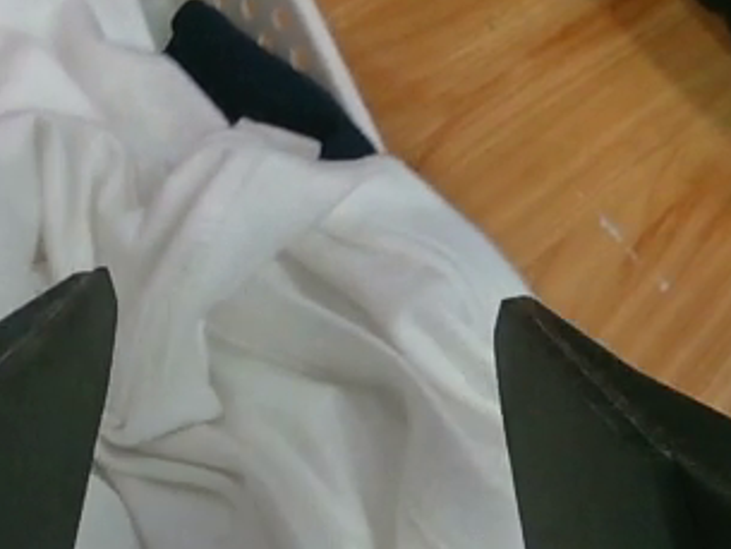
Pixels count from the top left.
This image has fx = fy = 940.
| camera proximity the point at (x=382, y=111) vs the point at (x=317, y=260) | point at (x=317, y=260) |
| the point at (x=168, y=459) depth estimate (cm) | 20 |
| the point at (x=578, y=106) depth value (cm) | 42 |
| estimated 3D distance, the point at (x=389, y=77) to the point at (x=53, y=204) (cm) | 22 |
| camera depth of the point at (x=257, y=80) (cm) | 29 |
